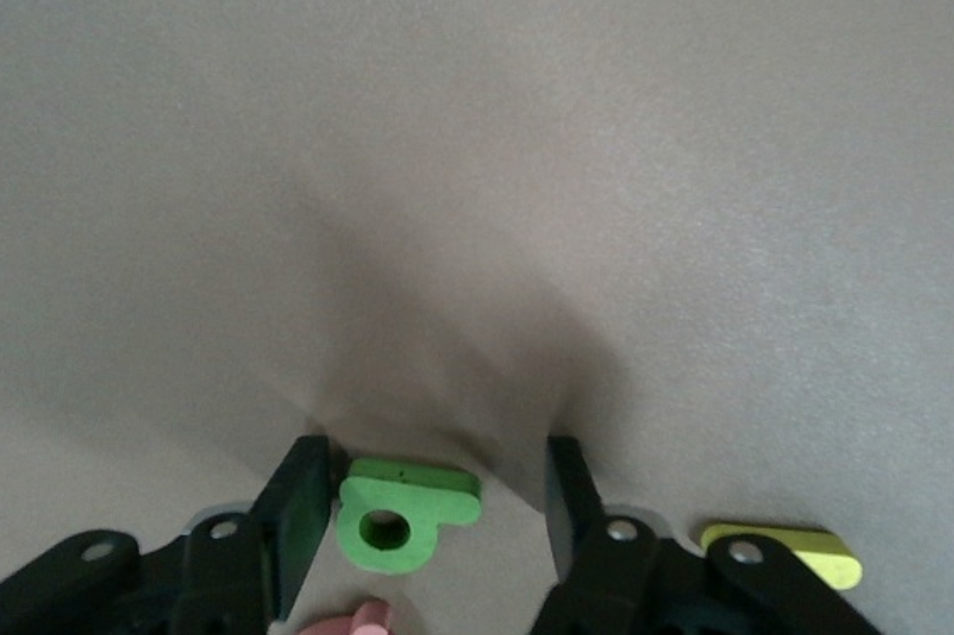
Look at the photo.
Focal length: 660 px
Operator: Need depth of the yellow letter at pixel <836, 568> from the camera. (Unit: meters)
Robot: 0.146 meters
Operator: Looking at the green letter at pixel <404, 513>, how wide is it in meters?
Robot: 0.029 meters
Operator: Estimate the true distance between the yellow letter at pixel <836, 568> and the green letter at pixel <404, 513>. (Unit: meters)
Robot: 0.098 meters
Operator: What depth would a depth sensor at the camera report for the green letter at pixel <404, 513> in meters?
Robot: 0.149 meters
